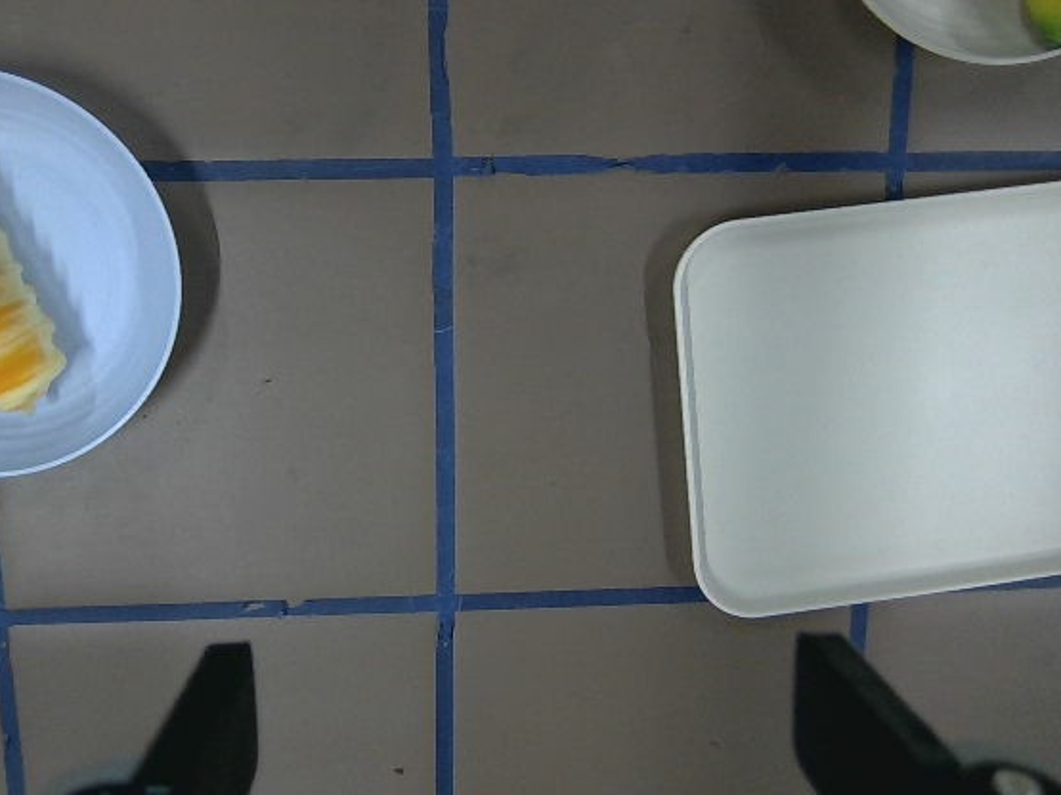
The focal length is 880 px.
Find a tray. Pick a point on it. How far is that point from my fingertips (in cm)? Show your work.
Where the fingertips would meet: at (520, 662), depth ≈ 16.0 cm
Tray: at (872, 346), depth ≈ 48.0 cm
Forward = object depth - fingertip depth = 48.0 - 16.0 = 32.0 cm
Right of the fingertips ≈ 21.3 cm
Down from the fingertips ≈ -5.1 cm
Total distance = √(forward² + right² + down²) = √(32.0² + 21.3² + (-5.1)²) = 38.8 cm
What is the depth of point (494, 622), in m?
0.497
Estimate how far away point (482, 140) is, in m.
0.451
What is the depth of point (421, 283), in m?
0.462
